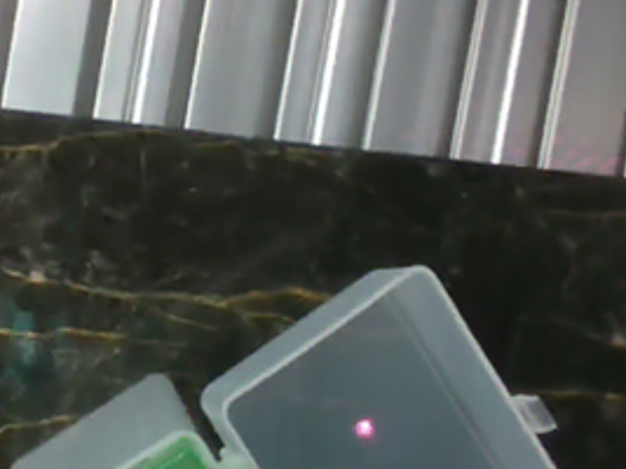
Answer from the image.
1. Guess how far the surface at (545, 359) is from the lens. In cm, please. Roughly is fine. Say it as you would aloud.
Forty-nine centimetres
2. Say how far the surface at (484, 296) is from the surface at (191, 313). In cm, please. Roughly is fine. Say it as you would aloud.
Thirteen centimetres
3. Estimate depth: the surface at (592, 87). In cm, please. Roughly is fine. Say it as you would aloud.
Forty-nine centimetres
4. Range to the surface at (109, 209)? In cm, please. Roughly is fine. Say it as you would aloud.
Forty-five centimetres
